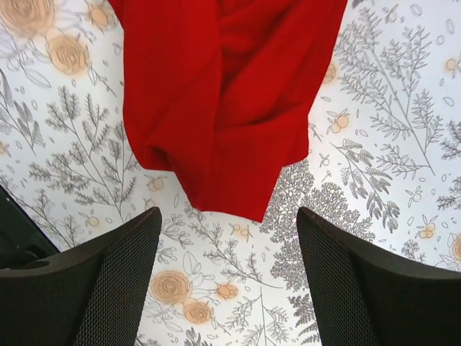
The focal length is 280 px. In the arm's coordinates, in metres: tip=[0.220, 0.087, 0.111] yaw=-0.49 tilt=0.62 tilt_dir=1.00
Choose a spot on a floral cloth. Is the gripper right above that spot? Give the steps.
Floral cloth: at (379, 172)
Spot straight below the gripper: (223, 173)
Error right in the image ≈ 0.141 m
Error up in the image ≈ -0.004 m
Image right, in the arm's axes = (cos(yaw), sin(yaw)) = (cos(-0.49), sin(-0.49)) = (0.882, -0.471)
Image up, in the arm's axes = (-sin(yaw), cos(yaw)) = (0.471, 0.882)
Move = error right · image right + error up · image up = 0.141 · (0.882, -0.471) + (-0.004) · (0.471, 0.882) = (0.122, -0.070) m
Goal = tip + move = (0.220, 0.087) + (0.122, -0.070) = (0.342, 0.017) m
Length of the move = √(0.122² + (-0.070)²) = 0.141 m
Lined up (within 0.02 m)? 0.141 ≥ 0.02, so no
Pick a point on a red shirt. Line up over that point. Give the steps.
Red shirt: at (225, 75)
Spot straight below the gripper: (223, 173)
Error right in the image ≈ 0.002 m
Error up in the image ≈ 0.076 m
Image right, in the arm's axes = (cos(yaw), sin(yaw)) = (cos(-0.49), sin(-0.49)) = (0.882, -0.471)
Image up, in the arm's axes = (-sin(yaw), cos(yaw)) = (0.471, 0.882)
Move = error right · image right + error up · image up = 0.002 · (0.882, -0.471) + 0.076 · (0.471, 0.882) = (0.038, 0.066) m
Goal = tip + move = (0.220, 0.087) + (0.038, 0.066) = (0.258, 0.153) m
Length of the move = √(0.038² + 0.066²) = 0.076 m
Lined up already (within 0.02 m)? 0.076 ≥ 0.02, so no
